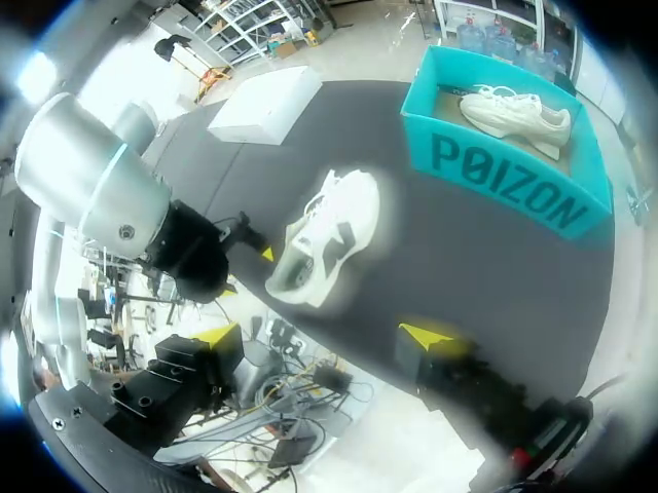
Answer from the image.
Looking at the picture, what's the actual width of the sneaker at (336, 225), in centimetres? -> 11.4cm
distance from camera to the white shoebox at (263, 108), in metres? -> 0.536m
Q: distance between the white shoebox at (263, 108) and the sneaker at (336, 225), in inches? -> 18.3in
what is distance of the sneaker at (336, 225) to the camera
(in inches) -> 14.4in
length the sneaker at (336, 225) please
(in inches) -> 11.1in
